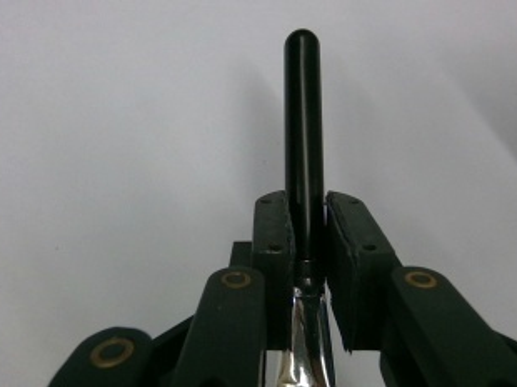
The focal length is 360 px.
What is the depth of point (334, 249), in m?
0.085
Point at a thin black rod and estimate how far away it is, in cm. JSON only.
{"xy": [302, 87], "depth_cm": 9.2}
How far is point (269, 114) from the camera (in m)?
0.154
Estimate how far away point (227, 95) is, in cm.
15.4
